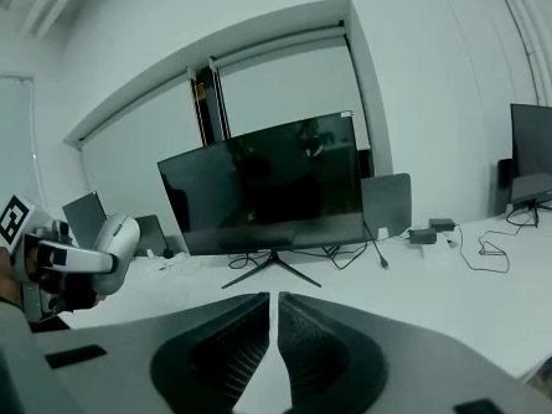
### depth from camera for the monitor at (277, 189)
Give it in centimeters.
It's 51.1 centimeters away.

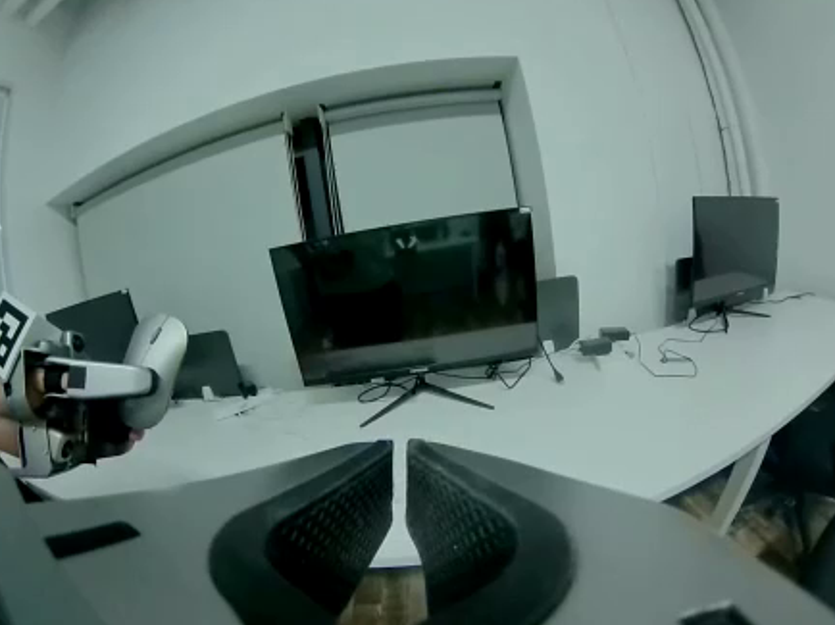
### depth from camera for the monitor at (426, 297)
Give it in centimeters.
It's 66.5 centimeters away.

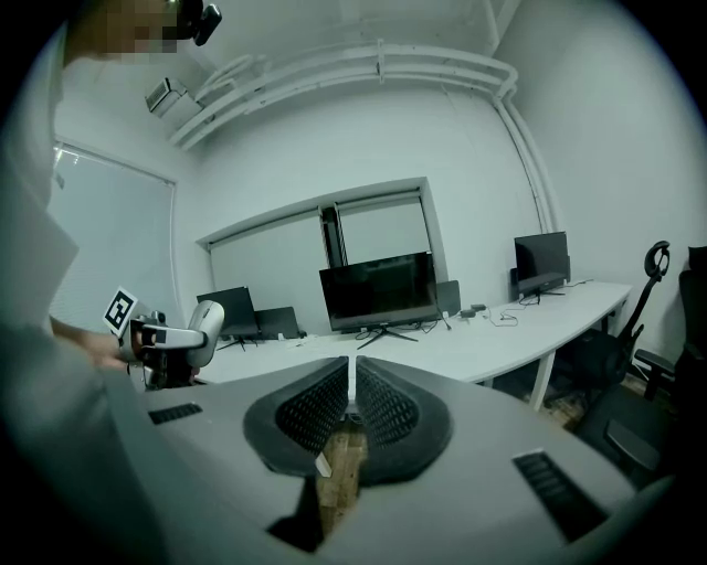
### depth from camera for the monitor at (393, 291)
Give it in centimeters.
It's 87.3 centimeters away.

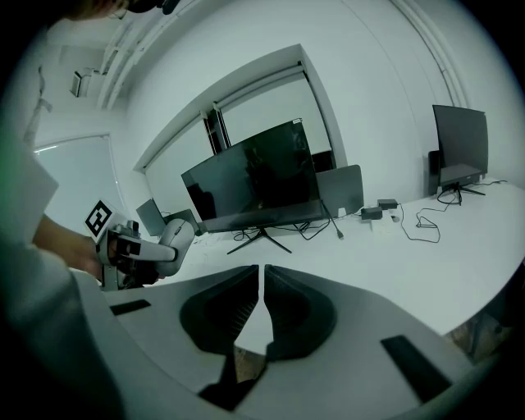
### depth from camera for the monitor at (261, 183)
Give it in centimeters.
It's 45.9 centimeters away.

